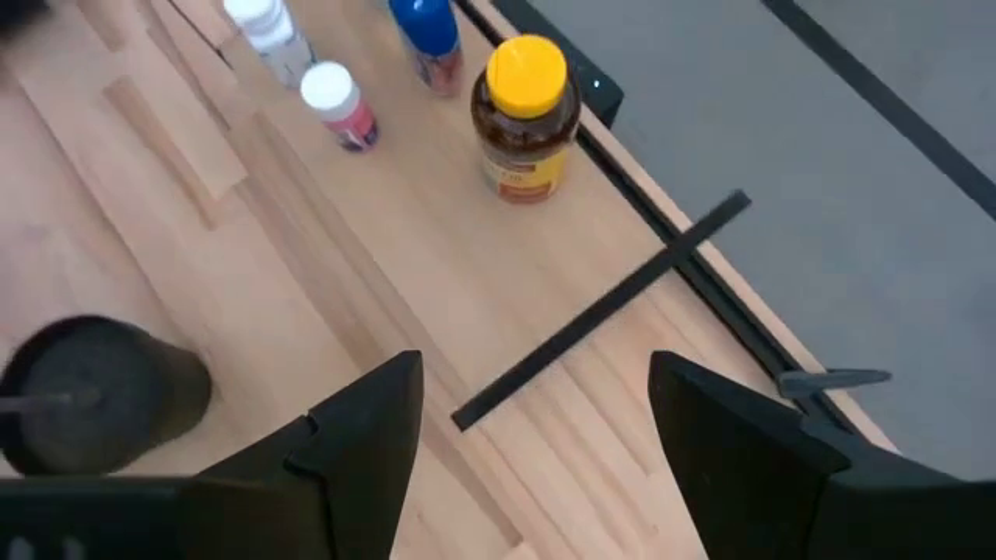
Roughly where is the white bottle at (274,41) relative to the camera, in cm? Use x right, y down, z forward for the axes and give x, y, z. Answer: -17.3, -18.9, 39.4
